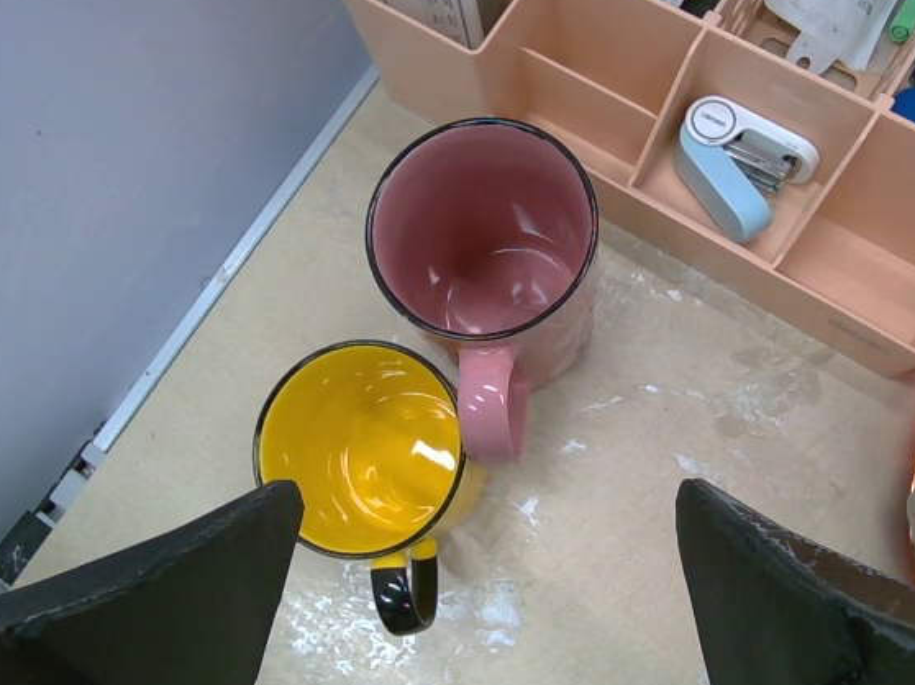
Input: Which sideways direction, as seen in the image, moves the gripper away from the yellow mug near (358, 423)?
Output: right
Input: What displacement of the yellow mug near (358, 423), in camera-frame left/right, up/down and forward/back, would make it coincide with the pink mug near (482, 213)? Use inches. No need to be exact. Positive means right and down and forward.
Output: [3, -4, -1]
